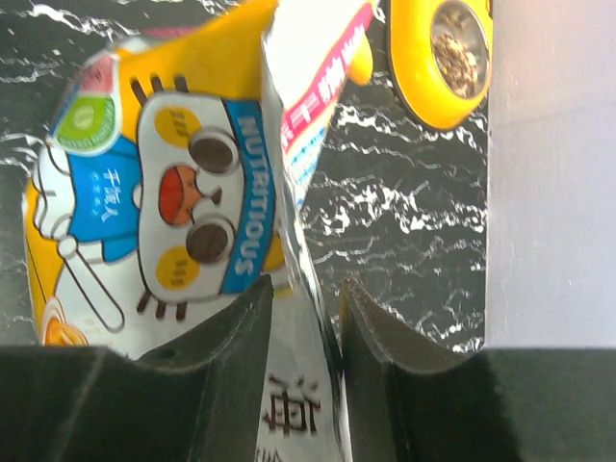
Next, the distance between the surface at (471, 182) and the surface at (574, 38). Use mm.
My estimate is 249 millimeters.

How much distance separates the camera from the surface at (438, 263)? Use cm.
The depth is 57.3 centimeters.

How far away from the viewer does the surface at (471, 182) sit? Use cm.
Its depth is about 62.1 centimeters.

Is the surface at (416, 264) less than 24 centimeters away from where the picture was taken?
no

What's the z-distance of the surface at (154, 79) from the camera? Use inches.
It's about 6.6 inches away.

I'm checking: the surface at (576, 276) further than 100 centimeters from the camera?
no

